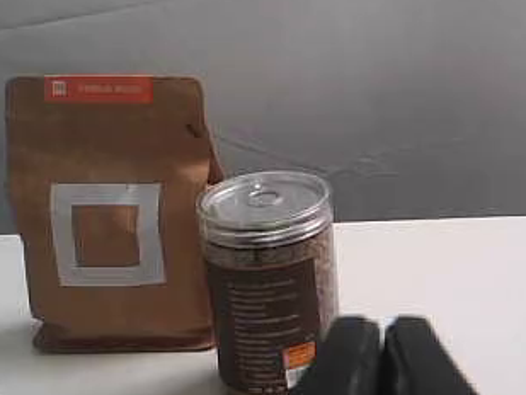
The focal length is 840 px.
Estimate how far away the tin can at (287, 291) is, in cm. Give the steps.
Physical size ≈ 7.1 cm
Edge pixels: (211, 301), (336, 285)
Size in pixels = √((336 − 211)² + (301 − 285)²) = 126 px
Distance = focal length × physical size / size in pixels = 840 × 7.1 / 126 = 47.3 cm
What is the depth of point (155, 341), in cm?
55.8
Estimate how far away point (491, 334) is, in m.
0.556
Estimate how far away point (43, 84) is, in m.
0.522
